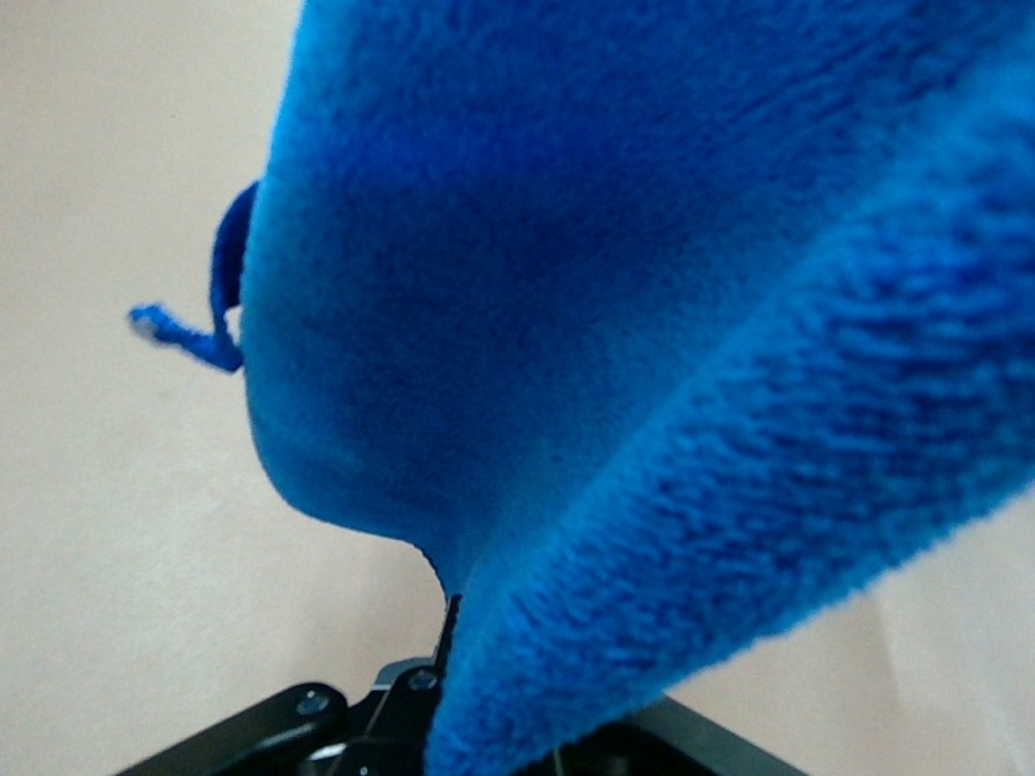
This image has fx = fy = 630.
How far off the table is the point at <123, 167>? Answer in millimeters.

0mm

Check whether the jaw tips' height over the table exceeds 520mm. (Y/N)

N

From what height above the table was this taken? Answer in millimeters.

387mm

